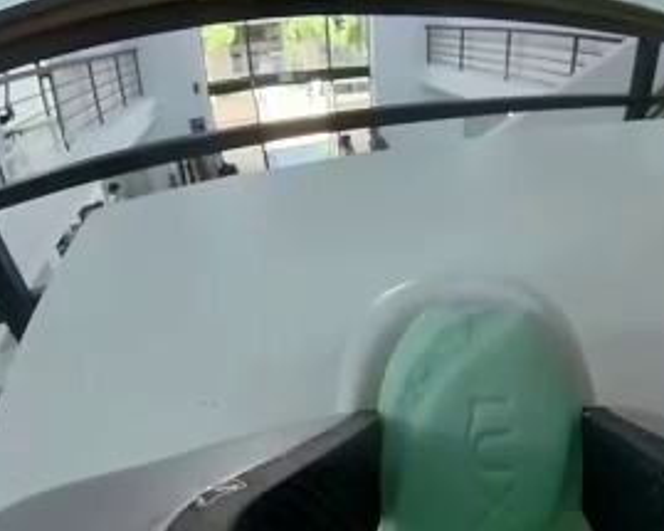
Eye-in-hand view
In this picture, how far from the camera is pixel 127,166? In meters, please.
roughly 0.534 meters
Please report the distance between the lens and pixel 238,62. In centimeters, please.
roughly 651.8 centimeters
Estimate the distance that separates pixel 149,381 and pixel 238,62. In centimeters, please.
roughly 748.6 centimeters
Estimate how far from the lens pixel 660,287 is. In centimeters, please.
roughly 19.4 centimeters
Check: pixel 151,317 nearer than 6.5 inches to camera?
nope
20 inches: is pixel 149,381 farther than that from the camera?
nope
